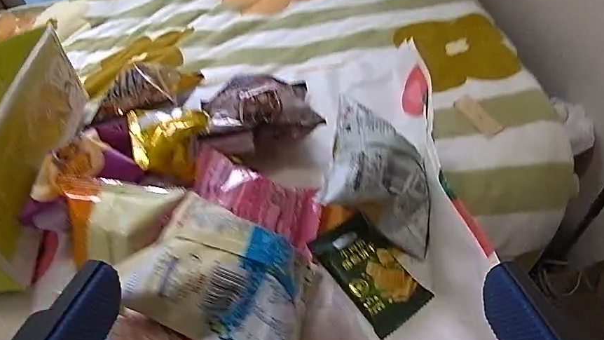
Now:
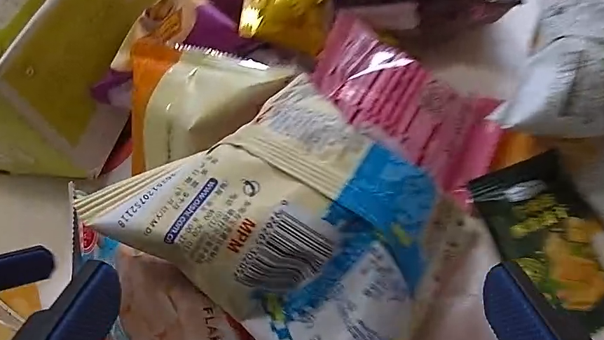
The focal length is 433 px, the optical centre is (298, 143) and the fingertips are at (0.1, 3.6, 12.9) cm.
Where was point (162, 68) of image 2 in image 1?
[91, 198]
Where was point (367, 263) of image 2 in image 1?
[266, 286]
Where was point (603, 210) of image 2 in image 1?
[399, 240]
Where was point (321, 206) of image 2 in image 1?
[236, 260]
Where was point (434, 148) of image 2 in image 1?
[282, 226]
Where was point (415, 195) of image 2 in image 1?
[282, 249]
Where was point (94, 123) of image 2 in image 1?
[21, 244]
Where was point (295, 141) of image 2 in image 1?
[211, 230]
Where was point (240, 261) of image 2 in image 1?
[200, 297]
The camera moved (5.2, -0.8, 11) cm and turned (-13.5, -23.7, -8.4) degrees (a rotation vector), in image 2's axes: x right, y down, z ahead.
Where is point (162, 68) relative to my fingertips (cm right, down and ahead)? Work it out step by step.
Same point in image 1: (91, 198)
Lens distortion: too large to triangulate
Estimated depth ~ 22.8 cm
Right of the camera ~ -7.5 cm
Down from the camera ~ -4.1 cm
Offset = (right, down, depth) - fingertips = (-7.5, -4.1, 22.8) - (0.1, 3.6, 12.9) = (-7.6, -7.7, 9.9) cm
Between the fingers? no
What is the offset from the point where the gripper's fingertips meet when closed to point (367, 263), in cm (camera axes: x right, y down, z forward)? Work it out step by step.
Same point in image 1: (266, 286)
Lens distortion: small
With the camera's turn undone = (266, 286) rotated by (13.5, 23.7, 8.4) degrees = (435, 190)
Shift in y = 190 - 263 = -73 px
Pixels from centre = 190 - 143 = 47 px
Depth = (focal length * move down - pixels from centre * move ahead) / shift = (433 * (-0.8) - 47 * 11) / (-73) = (-346.4 - 517) / (-73) = -863.4 / (-73) = 11.8 cm
Right of the camera ~ 2.0 cm
Down from the camera ~ 3.4 cm
Offset = (right, down, depth) - fingertips = (2.0, 3.4, 11.8) - (0.1, 3.6, 12.9) = (1.9, -0.2, -1.1) cm
Between the fingers? yes
